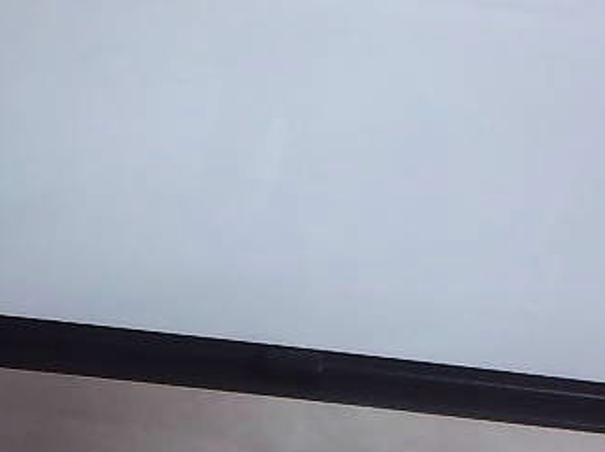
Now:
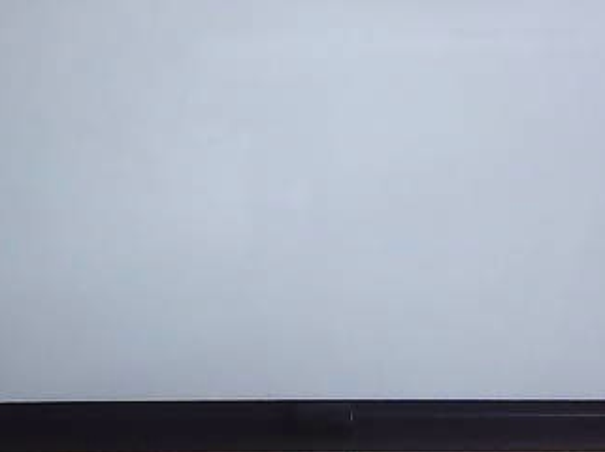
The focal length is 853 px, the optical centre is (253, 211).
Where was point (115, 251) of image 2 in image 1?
[89, 176]
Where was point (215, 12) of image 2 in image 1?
out of view
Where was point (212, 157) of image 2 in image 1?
[198, 94]
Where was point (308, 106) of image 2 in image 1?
[303, 54]
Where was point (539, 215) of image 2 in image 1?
[516, 194]
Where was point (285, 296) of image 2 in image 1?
[254, 243]
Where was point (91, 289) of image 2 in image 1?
[59, 211]
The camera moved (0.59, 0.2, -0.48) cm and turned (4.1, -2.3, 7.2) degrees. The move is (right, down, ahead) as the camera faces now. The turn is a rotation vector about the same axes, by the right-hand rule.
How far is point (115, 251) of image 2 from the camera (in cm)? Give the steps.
Same point in image 1: (89, 176)
Lens distortion: small
Corrected for the turn = (89, 176) rotated by (-4.1, 2.3, -7.2) degrees = (125, 256)
Parallax in x = 125 − 115 = 10 px
Pixels from centre = 125 − 253 = -128 px
Depth = (focal length × move right − pixels from centre × move ahead) ÷ parallax = (853 × 0.59 − (-128) × (-0.48)) ÷ 10 = (503.27 − 61.44) ÷ 10 = 441.83 ÷ 10 = 44.2 cm
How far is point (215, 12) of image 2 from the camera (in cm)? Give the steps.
Same point in image 1: out of view, so can't triangulate
Depth ≈ 38.5 cm
